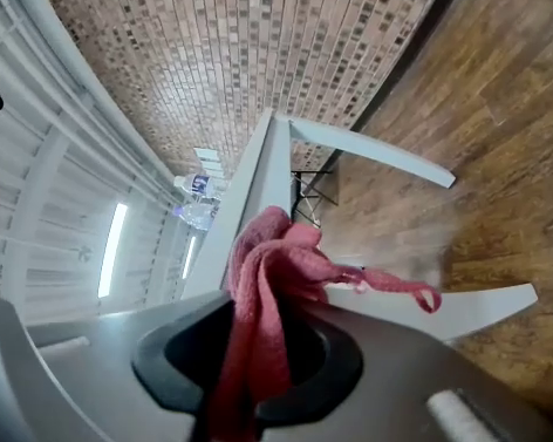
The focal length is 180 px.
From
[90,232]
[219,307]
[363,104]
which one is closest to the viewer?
[219,307]

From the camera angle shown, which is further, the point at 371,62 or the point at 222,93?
the point at 222,93

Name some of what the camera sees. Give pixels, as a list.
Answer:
- pink cloth [267,260]

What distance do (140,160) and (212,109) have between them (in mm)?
1824

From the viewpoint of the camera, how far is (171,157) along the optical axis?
7.197 feet

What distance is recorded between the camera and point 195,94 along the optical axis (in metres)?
1.128

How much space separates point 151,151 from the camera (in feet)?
6.775

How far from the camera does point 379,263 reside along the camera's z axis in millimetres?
951

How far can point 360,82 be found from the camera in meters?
0.908

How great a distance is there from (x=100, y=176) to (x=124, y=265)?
1.724 metres

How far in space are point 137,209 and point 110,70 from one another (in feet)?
8.248

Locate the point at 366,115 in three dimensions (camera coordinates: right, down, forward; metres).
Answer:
(0.704, -0.780, 1.159)

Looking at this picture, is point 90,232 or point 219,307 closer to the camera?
point 219,307

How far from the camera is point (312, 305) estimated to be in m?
0.091

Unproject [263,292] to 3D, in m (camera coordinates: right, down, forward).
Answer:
(-0.007, 0.039, 0.093)

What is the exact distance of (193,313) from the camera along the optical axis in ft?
0.235

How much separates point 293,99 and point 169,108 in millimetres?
1149

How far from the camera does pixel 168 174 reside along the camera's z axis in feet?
9.062
